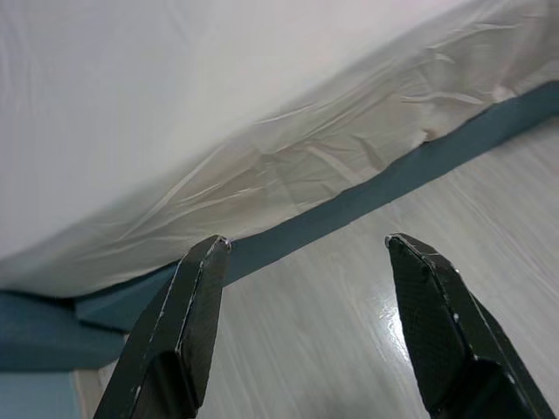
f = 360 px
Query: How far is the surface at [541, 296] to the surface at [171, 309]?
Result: About 84.5 centimeters.
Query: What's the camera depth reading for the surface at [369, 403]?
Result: The depth is 67.6 centimeters.
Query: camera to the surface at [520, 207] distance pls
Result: 80.1 centimeters or so.
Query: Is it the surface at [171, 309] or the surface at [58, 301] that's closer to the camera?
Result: Pretty sure it's the surface at [171, 309].
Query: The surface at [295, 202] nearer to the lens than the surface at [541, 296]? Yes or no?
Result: Yes.
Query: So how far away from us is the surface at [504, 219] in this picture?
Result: The surface at [504, 219] sits about 79.3 centimeters away.
